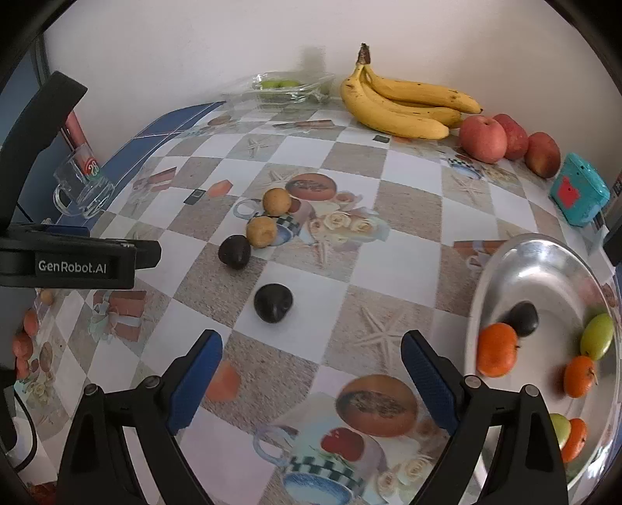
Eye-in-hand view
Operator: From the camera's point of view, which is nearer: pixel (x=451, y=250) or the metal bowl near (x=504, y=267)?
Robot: Between the metal bowl near (x=504, y=267) and pixel (x=451, y=250), the nearer to the camera turns out to be the metal bowl near (x=504, y=267).
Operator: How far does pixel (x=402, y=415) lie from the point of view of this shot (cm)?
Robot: In camera coordinates, pixel (x=402, y=415) has a depth of 11.9 centimetres.
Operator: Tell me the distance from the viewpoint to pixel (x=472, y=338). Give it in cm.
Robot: The distance between the camera and pixel (x=472, y=338) comes out to 10.9 centimetres.
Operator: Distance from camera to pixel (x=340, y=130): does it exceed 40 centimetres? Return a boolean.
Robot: False
